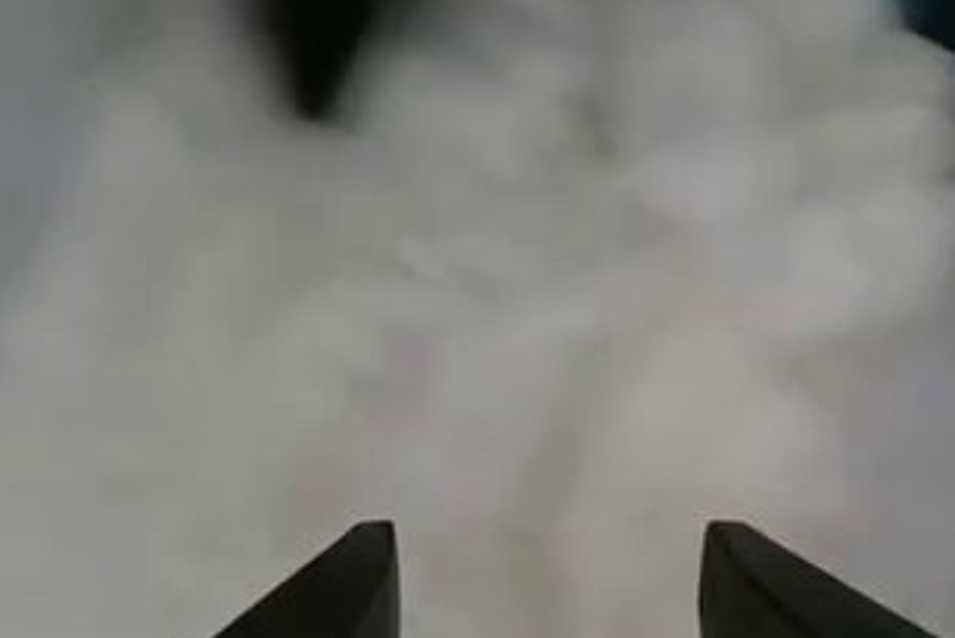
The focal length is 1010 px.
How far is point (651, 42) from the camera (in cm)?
24.5
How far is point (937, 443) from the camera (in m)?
0.24
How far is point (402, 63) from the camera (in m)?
0.24
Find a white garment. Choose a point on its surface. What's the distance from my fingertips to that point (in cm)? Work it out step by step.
Where the fingertips would meet: pixel (547, 570), depth ≈ 10.9 cm
White garment: pixel (496, 315), depth ≈ 24.0 cm
Forward = object depth - fingertip depth = 24.0 - 10.9 = 13.1 cm
Right of the fingertips ≈ 0.1 cm
Down from the fingertips ≈ -3.8 cm
Distance = sqrt(forward^2 + right^2 + down^2) = sqrt(13.1^2 + 0.1^2 + (-3.8)^2) = 13.6 cm
